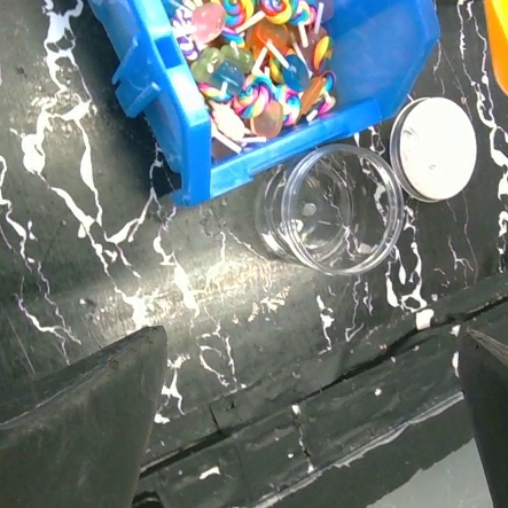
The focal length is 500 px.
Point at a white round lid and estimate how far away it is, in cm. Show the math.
Location: (436, 148)
Opposite edges: (436, 98), (436, 200)
Size in the image = 200 - 98 = 102 px
Real size ≈ 8.2 cm
Depth = focal length * real size / size in the image = 500 * 8.2 / 102 = 40.2 cm
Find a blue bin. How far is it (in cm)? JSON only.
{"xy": [382, 31], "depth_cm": 28.5}
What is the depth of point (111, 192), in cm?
29.9
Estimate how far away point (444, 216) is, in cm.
43.1
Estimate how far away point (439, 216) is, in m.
0.429
